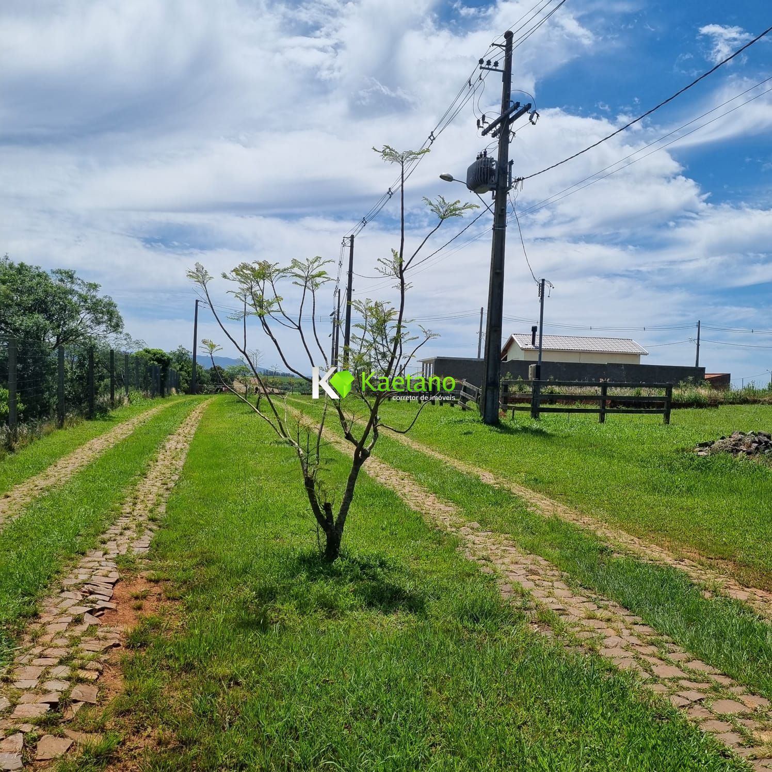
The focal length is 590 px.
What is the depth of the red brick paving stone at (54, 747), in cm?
248.6
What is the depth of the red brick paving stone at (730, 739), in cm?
264.3
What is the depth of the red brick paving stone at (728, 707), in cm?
291.2
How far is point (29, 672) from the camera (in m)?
3.023
